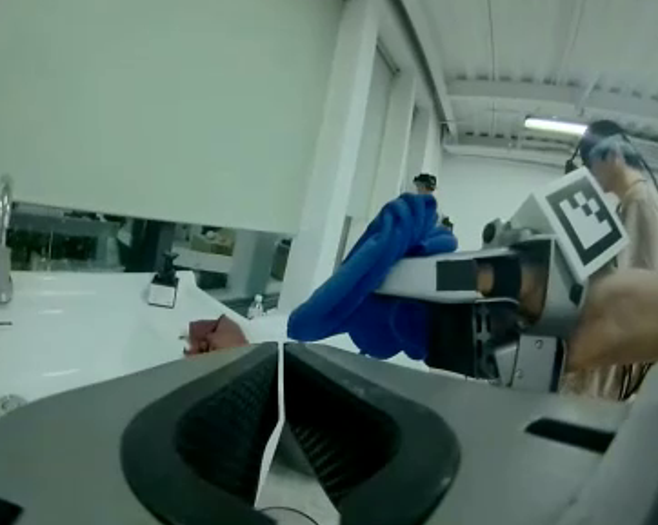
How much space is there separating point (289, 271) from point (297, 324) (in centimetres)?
138.1

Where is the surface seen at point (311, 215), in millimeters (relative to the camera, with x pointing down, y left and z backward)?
(-257, 91, -1483)

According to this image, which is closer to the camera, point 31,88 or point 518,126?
point 31,88

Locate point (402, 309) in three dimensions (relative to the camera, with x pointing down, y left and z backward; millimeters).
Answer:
(35, -54, -205)

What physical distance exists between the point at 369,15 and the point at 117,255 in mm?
1997

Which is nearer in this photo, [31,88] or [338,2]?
[31,88]

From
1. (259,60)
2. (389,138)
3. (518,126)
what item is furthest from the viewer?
(518,126)

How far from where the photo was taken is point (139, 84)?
1.956ft

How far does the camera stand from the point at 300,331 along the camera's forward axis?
0.19 meters

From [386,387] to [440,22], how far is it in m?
2.74

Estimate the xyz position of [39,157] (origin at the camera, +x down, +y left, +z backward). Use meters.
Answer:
(-0.250, 0.758, -0.439)

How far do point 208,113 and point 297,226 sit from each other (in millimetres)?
793

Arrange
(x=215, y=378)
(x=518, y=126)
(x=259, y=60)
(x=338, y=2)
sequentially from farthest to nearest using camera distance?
(x=518, y=126), (x=338, y=2), (x=259, y=60), (x=215, y=378)

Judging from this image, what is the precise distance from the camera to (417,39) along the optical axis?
1.98 m

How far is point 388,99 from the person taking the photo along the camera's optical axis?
2273mm

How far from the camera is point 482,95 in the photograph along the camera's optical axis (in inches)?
100.07

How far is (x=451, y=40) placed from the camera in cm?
194.5

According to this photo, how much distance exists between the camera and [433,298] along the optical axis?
192mm

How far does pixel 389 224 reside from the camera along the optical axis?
18.9 centimetres

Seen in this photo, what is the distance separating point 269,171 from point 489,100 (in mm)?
2893

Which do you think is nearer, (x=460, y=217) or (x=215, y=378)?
(x=215, y=378)

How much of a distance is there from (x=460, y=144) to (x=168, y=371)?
4558 millimetres

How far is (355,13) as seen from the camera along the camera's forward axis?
128.8 cm
